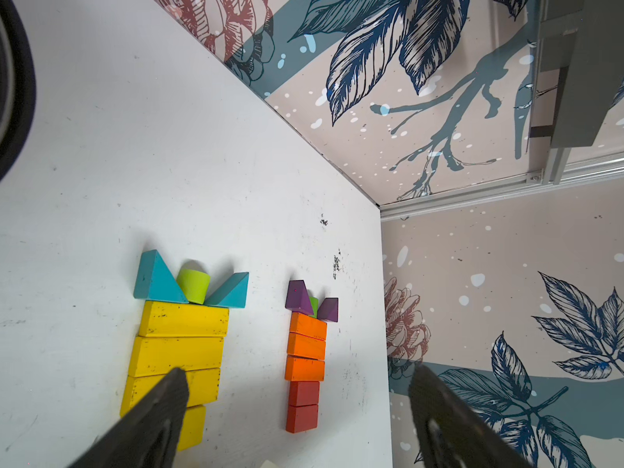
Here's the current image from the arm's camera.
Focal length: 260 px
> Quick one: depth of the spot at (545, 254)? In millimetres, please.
647
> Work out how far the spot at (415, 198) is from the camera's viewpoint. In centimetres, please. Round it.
85
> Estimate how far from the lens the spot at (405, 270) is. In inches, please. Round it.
33
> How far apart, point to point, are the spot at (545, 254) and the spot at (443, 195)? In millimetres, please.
271
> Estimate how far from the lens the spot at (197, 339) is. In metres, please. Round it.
0.27
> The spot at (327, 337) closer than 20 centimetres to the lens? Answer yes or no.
no
